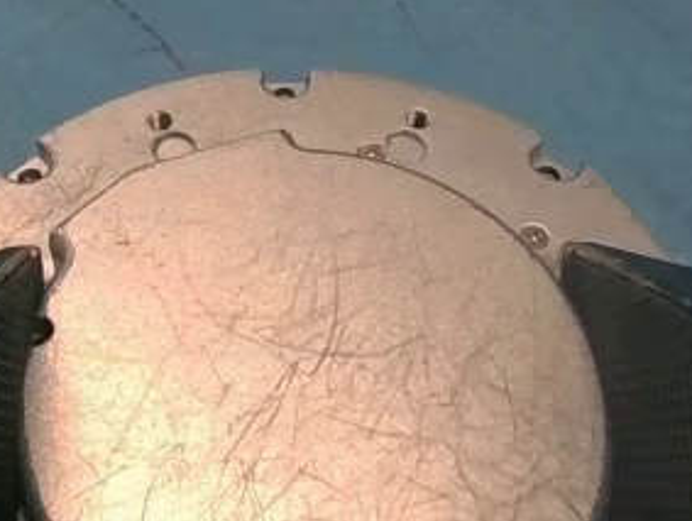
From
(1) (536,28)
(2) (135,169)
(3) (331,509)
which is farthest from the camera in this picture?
(1) (536,28)

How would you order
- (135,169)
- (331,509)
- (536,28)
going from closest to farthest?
(331,509) < (135,169) < (536,28)

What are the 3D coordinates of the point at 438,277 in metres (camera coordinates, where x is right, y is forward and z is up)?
(0.009, 0.101, -0.002)

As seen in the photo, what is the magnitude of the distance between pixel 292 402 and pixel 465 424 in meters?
0.016

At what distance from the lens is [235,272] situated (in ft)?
0.326

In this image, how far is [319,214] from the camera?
10.4 centimetres

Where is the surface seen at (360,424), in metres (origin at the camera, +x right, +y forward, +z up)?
(0.001, 0.091, -0.015)

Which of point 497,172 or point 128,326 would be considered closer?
point 128,326

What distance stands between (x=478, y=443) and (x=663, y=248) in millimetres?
37

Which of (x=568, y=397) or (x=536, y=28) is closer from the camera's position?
(x=568, y=397)

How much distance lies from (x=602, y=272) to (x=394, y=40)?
0.091 meters

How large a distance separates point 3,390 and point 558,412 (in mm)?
51

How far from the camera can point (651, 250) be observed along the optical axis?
114 mm

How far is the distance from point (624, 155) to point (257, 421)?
4.30 inches

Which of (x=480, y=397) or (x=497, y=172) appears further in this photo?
(x=497, y=172)

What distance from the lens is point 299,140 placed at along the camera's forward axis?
0.389 ft

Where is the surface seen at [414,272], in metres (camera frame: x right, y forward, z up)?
(0.007, 0.101, -0.001)

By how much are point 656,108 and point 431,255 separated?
0.327 feet

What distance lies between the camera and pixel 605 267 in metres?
0.102

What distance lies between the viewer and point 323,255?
10.1cm

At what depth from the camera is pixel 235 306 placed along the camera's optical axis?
0.097m

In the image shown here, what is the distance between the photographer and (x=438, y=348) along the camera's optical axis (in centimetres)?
9.6

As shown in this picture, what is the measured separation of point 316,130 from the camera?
4.71 inches
